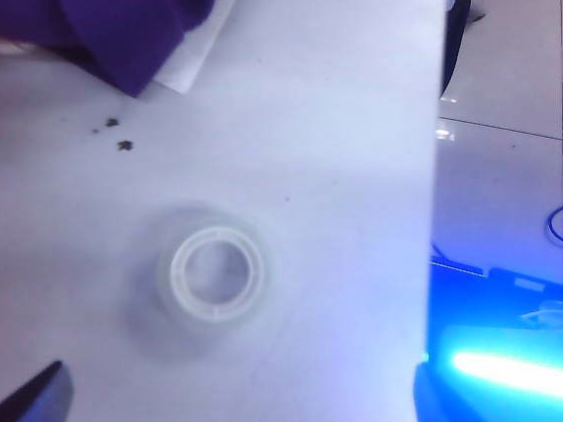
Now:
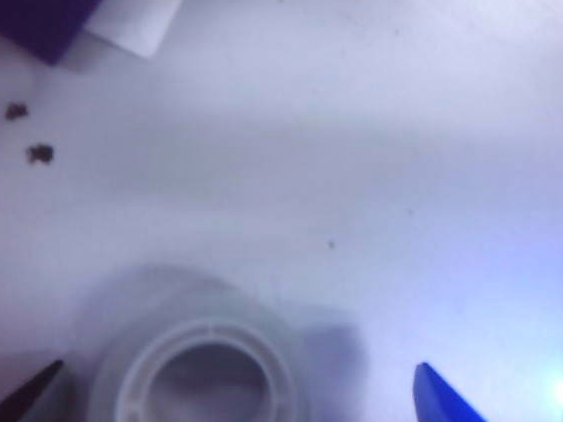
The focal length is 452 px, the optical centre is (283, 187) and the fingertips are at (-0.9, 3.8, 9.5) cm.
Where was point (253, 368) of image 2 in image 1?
[241, 256]
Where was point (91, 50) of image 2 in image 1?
[153, 90]
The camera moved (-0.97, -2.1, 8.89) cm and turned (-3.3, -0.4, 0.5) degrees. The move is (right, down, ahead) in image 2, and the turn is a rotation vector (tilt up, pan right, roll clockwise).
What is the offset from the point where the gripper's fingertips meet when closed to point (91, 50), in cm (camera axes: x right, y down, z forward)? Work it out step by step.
In image 1: (153, 90)
Lens distortion: small
With the camera's turn undone = (153, 90) rotated by (3.3, 0.4, -0.5) degrees = (154, 64)
Disparity in x = 154 - 91 = 63 px
Pixels from centre = 154 - 283 = -129 px
Depth = (focal length * move right - pixels from centre * move ahead) / disparity = (452 * (-0.97) - (-129) * 8.89) / 63 = (-438.44 - (-1146.81)) / 63 = 708.37 / 63 = 11.2 cm
Right of the camera = (x - centre x) * depth / focal length = (91 - 283) * 11.2 / 452 = -4.8 cm
Down from the camera = (y - centre y) * depth / focal length = (50 - 187) * 11.2 / 452 = -3.4 cm
Offset = (right, down, depth) - fingertips = (-4.8, -3.4, 11.2) - (-0.9, 3.8, 9.5) = (-3.9, -7.2, 1.7) cm
Between the fingers? no
